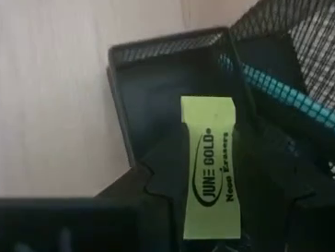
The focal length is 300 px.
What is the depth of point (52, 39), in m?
0.145
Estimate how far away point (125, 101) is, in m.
0.147
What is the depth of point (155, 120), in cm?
14.9
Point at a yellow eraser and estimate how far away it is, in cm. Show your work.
Position in the image: (210, 165)
Edge pixels: (209, 96), (212, 239)
Span in pixels = sqrt((212 - 209)^2 + (239 - 96)^2) = 143 px
True span ≈ 4.7 cm
Depth = focal length * true span / span in pixels = 300 * 4.7 / 143 = 9.9 cm
